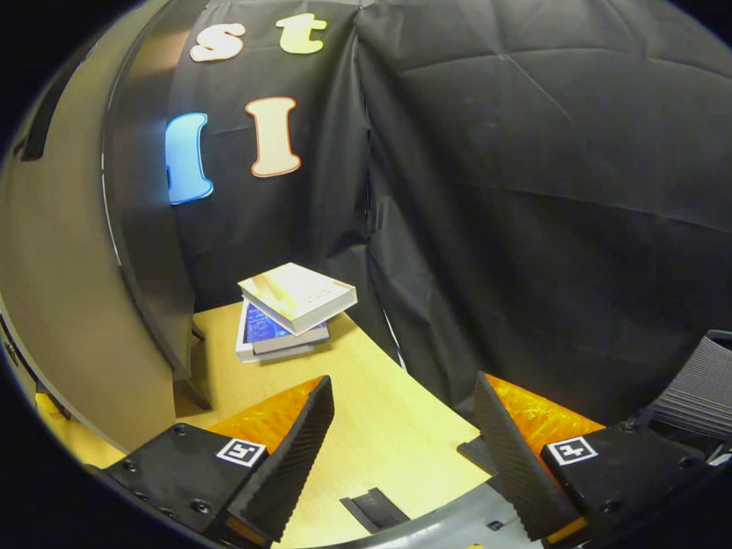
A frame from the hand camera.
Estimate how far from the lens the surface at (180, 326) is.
About 38.9 cm.

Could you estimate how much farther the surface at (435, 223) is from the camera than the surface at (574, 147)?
About 37.2 cm.

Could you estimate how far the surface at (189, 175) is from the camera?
About 58.1 cm.

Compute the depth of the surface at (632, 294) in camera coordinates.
About 34.8 cm.

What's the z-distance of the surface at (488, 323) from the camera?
About 65.2 cm.

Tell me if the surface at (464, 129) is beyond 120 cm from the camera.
No.

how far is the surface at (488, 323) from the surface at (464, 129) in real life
About 53.9 cm.

